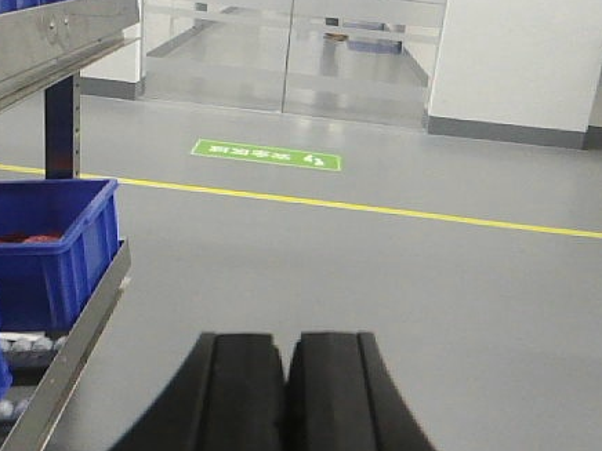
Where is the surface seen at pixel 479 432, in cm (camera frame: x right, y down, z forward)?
(41.2, 47.6, 163.2)

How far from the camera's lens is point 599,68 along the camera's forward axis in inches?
161.71

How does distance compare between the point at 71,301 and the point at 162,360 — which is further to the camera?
the point at 162,360

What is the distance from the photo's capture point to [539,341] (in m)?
2.048

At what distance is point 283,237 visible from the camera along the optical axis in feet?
8.328

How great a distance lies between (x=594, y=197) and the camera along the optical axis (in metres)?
3.374

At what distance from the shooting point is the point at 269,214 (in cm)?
273.1

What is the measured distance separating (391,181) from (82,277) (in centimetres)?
225.5

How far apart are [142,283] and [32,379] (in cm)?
101.5

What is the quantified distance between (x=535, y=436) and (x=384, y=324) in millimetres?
526

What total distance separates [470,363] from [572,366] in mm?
294

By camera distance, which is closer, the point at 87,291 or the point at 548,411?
the point at 87,291

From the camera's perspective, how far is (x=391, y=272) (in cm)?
236.1

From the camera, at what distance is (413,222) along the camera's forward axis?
2818 millimetres

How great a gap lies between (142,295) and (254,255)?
0.464 meters

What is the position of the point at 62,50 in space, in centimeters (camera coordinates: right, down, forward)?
(-32.9, -24.3, 92.1)

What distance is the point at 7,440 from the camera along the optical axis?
2.954 ft

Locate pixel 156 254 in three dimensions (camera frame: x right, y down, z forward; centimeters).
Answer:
(-48.5, 9.8, 228.9)

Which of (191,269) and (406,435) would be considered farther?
(191,269)

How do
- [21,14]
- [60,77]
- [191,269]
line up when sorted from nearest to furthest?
[21,14] < [60,77] < [191,269]

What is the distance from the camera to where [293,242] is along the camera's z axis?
2.507 m

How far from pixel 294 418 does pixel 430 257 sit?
8.100 ft

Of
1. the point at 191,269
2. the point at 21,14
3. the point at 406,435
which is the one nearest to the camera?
the point at 406,435
